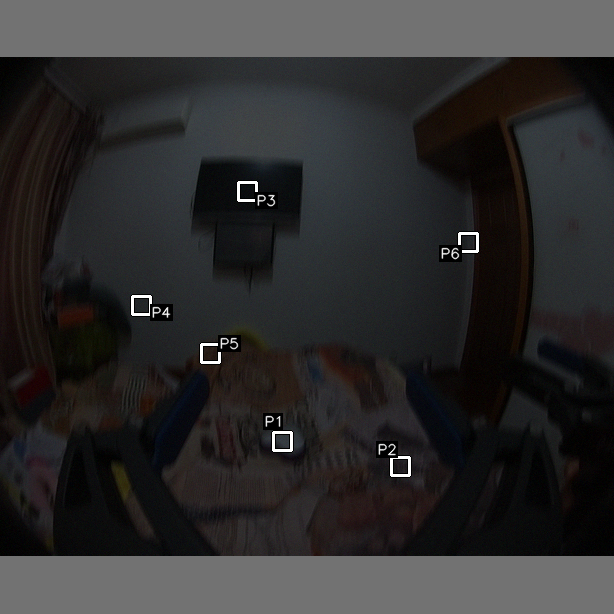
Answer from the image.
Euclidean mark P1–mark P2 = 0.24m
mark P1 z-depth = 0.43m
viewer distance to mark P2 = 0.33m
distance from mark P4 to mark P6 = 2.96m
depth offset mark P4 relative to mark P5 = 0.66m
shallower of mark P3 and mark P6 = mark P3
